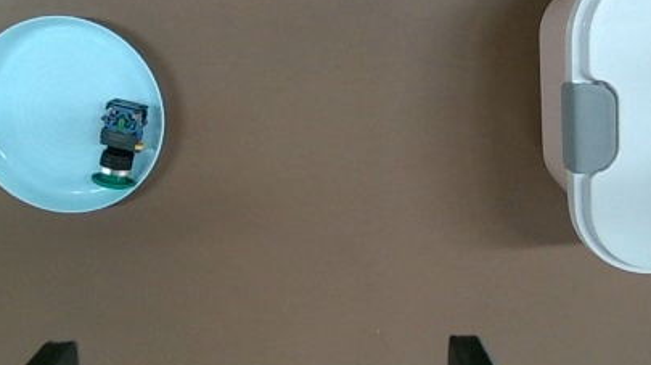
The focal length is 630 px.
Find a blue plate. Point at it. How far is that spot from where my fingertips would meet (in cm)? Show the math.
Where the fingertips would meet: at (268, 348), depth ≈ 16.4 cm
Blue plate: at (42, 81), depth ≈ 58.0 cm
Forward = object depth - fingertip depth = 58.0 - 16.4 = 41.6 cm
Right of the fingertips ≈ -23.7 cm
Down from the fingertips ≈ -9.2 cm
Straight-line distance = √(forward² + right² + down²) = √(41.6² + (-23.7)² + (-9.2)²) = 48.8 cm
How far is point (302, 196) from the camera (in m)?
0.602
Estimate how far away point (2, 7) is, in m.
0.568
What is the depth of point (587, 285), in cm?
61.9
